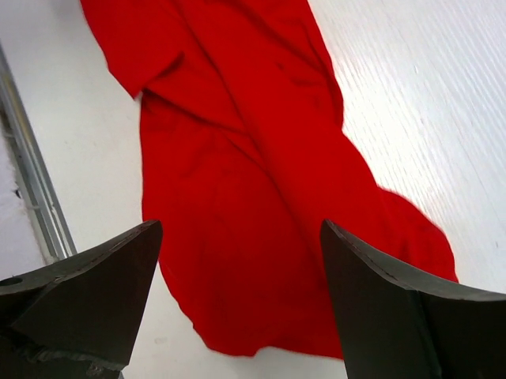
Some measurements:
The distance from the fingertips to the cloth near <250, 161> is 13 centimeters.
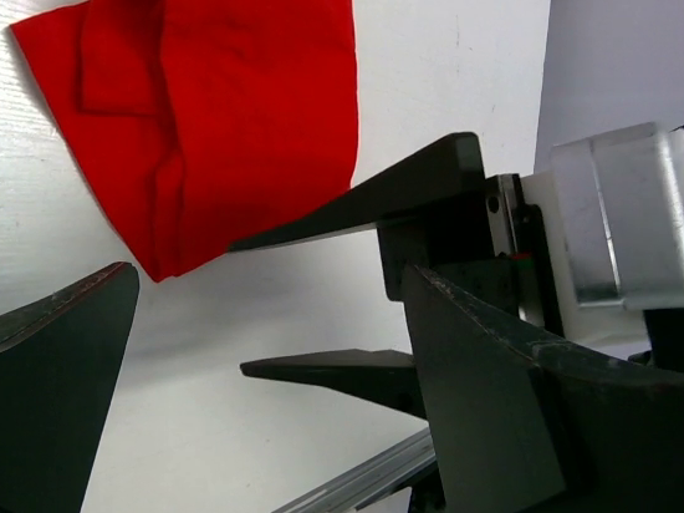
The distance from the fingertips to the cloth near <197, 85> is 17 centimeters.
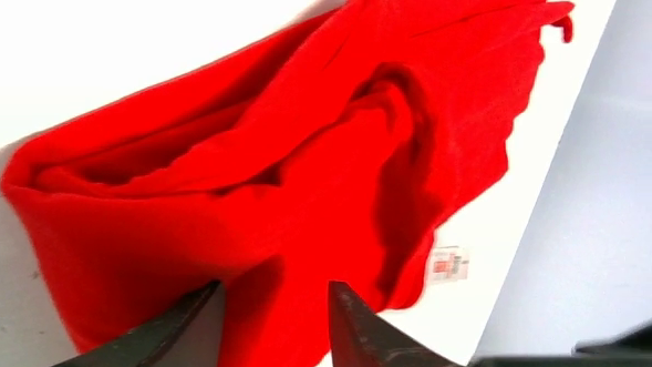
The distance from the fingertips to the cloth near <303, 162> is 4 centimeters.
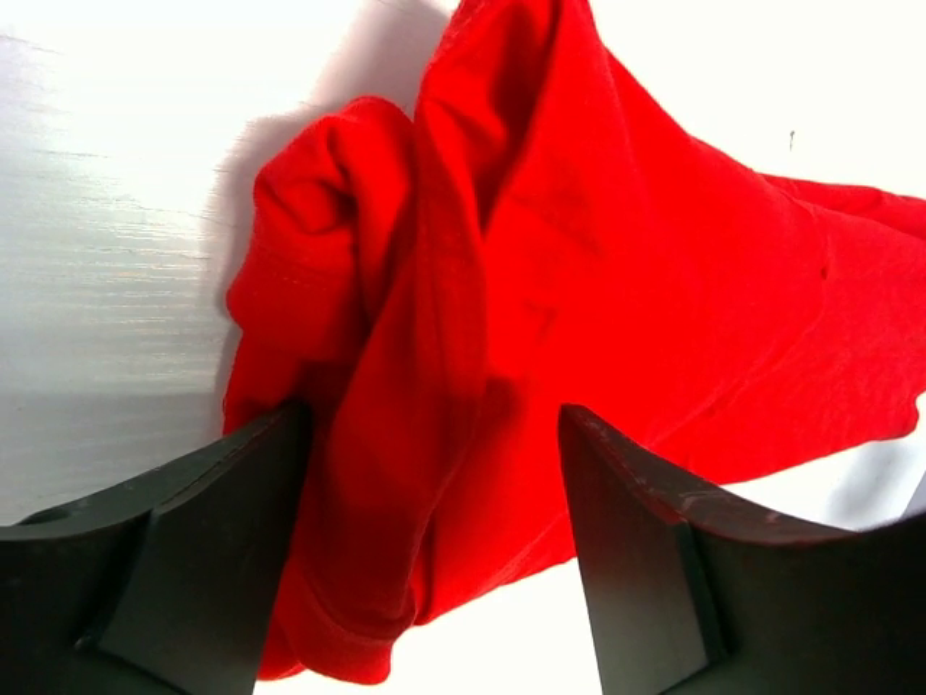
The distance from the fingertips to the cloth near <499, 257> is 5 centimeters.
